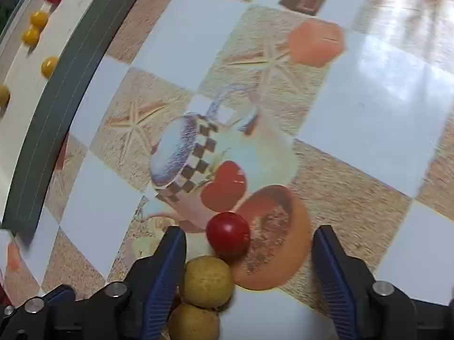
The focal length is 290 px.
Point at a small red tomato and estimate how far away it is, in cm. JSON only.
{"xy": [227, 230], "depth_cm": 12.4}
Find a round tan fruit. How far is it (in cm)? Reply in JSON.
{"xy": [193, 328], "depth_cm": 11.5}
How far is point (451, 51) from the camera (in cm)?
11.5
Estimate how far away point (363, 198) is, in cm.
12.1
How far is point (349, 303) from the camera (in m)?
0.072
